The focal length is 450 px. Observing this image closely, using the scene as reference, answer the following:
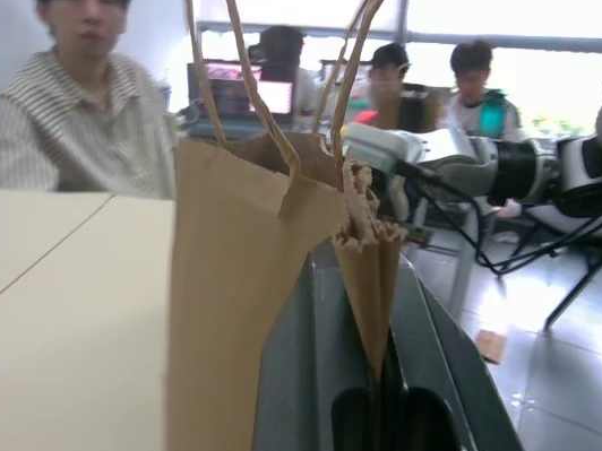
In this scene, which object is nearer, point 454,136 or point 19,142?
point 454,136

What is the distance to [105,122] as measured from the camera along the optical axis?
1009 mm

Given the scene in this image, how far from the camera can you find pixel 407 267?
77mm

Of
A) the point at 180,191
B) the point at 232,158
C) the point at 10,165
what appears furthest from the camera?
the point at 10,165

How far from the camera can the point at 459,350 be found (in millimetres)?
65

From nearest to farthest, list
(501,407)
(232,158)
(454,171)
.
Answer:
(501,407) < (232,158) < (454,171)

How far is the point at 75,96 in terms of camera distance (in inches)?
37.64

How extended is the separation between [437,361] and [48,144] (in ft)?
3.524

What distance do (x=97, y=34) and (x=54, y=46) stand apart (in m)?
0.119

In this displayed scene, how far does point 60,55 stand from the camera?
948mm

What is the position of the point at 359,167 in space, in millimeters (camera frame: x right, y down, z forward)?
(12, -12, 92)

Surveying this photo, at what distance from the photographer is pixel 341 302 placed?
6.8 cm

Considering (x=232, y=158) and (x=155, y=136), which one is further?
(x=155, y=136)

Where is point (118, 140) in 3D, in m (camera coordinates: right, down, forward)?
(-0.430, -0.200, 1.040)

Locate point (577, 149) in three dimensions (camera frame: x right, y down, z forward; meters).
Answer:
(0.233, -0.064, 0.374)

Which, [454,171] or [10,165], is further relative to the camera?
[10,165]

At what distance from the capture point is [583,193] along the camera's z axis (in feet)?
1.211

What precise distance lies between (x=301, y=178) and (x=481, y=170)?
31.5 centimetres

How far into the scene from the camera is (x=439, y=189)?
0.379 meters

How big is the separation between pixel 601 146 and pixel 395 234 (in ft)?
1.220

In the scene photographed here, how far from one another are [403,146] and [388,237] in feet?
1.052

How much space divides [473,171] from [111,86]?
91.7cm

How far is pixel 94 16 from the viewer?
0.894 meters
